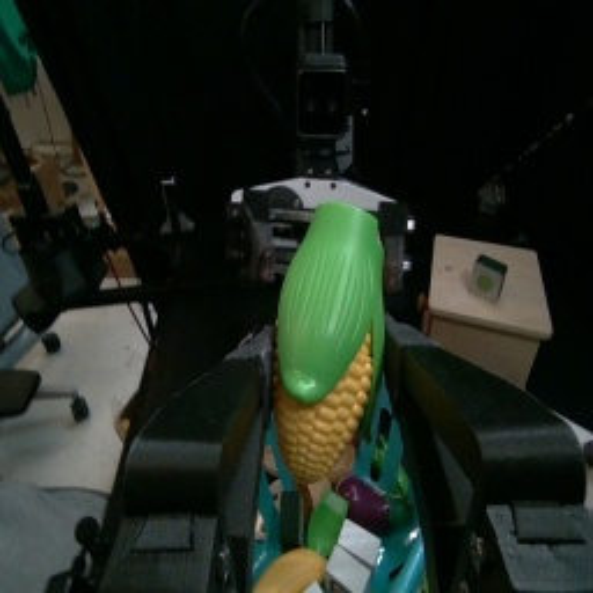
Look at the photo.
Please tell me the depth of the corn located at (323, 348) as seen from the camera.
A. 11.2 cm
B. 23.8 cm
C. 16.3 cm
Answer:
A
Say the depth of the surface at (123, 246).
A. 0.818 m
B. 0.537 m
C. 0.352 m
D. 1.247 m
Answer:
A
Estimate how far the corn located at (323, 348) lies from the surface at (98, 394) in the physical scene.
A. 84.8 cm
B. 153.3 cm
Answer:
B
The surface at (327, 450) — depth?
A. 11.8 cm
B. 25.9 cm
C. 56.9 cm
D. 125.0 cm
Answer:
A
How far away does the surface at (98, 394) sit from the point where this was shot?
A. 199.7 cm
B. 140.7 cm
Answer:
B
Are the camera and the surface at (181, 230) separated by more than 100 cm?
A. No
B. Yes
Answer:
A
